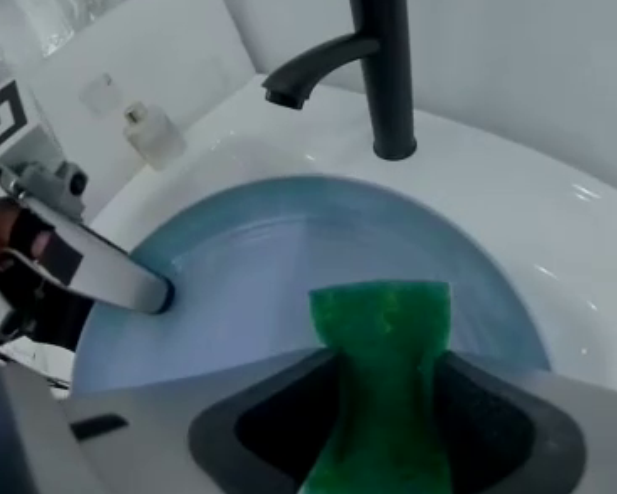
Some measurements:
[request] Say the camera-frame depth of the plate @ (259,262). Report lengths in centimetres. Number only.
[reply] 16.0
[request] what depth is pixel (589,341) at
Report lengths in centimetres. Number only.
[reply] 10.6
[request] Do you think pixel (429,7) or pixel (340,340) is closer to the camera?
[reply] pixel (340,340)
